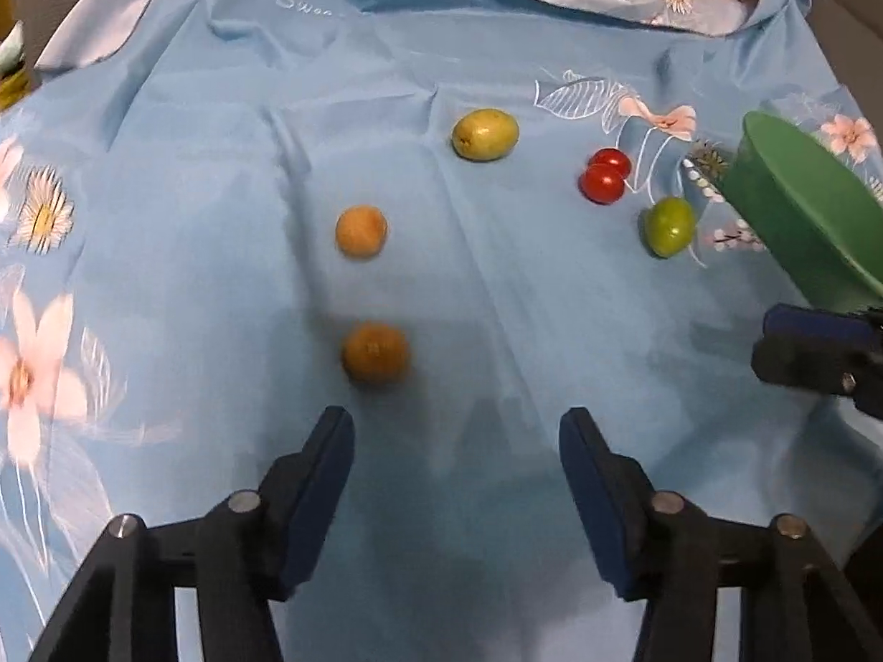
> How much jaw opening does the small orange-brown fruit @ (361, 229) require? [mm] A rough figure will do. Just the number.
25
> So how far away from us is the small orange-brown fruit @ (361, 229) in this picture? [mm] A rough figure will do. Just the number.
204
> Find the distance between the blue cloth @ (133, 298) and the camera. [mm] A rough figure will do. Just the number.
171
